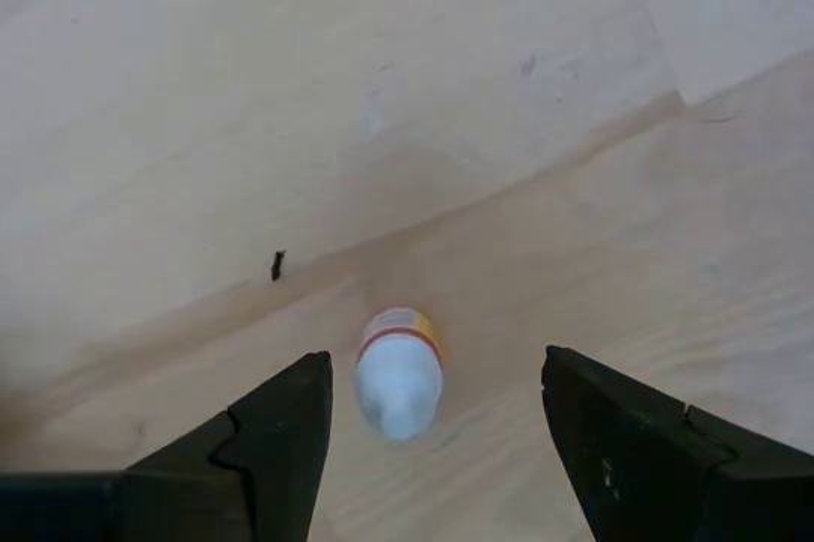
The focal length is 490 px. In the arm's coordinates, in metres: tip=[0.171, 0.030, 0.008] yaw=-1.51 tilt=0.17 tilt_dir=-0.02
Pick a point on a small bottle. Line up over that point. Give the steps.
Small bottle: at (400, 359)
Going straight down, the gripper lands at: (433, 360)
Gap right in the image ≈ -0.008 m
Gap up in the image ≈ 0.005 m
Image right, in the arm's axes = (cos(yaw), sin(yaw)) = (cos(-1.51), sin(-1.51)) = (0.061, -0.998)
Image up, in the arm's axes = (-sin(yaw), cos(yaw)) = (0.998, 0.061)
Move = gap right * image right + gap up * image up = -0.008 * (0.061, -0.998) + 0.005 * (0.998, 0.061) = (0.005, 0.008) m
Goal = tip + move = (0.171, 0.030) + (0.005, 0.008) = (0.176, 0.038) m
Distance to move = sqrt(0.005^2 + 0.008^2) = 0.009 m
Lined up before moving (within 0.02 m)? 0.009 < 0.02, so yes
